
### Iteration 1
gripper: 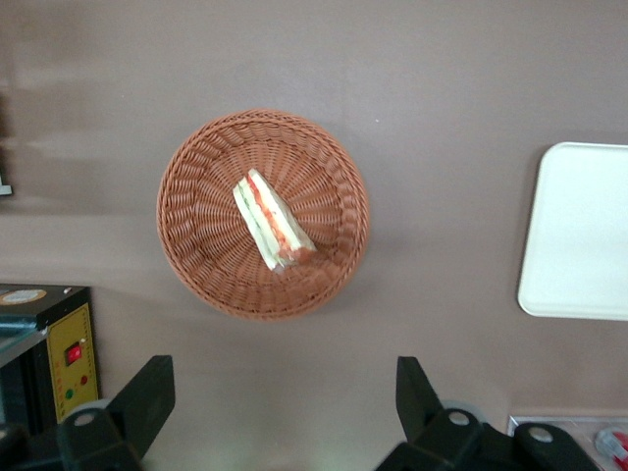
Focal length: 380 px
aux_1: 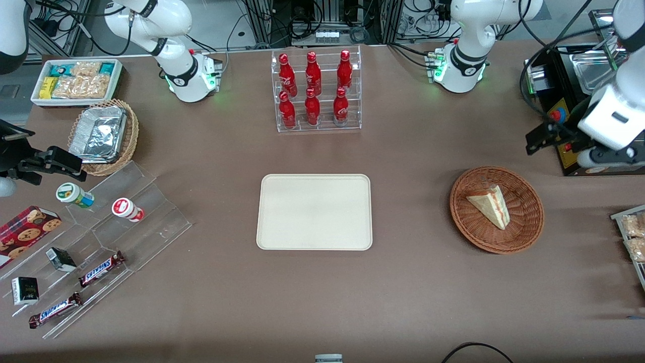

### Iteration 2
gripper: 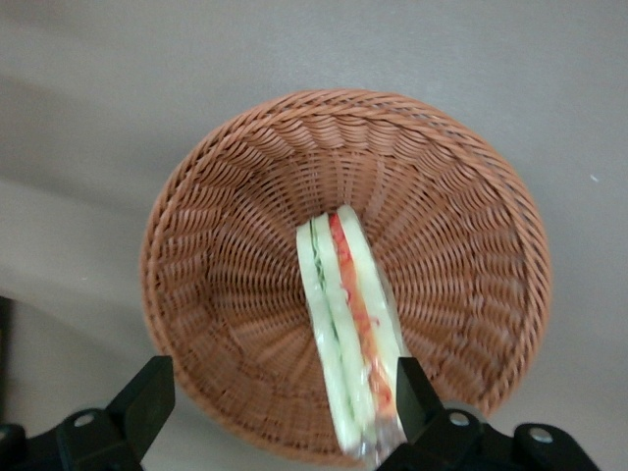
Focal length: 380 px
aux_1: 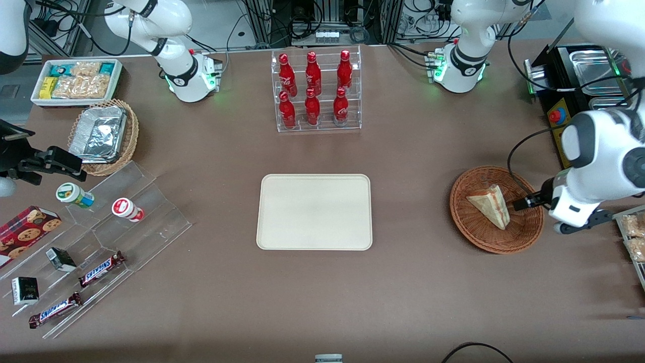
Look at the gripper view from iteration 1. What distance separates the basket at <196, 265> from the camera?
562 millimetres
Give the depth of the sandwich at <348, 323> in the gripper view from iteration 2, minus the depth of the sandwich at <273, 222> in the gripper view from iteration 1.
-242 millimetres
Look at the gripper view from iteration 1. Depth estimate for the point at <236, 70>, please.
533 millimetres
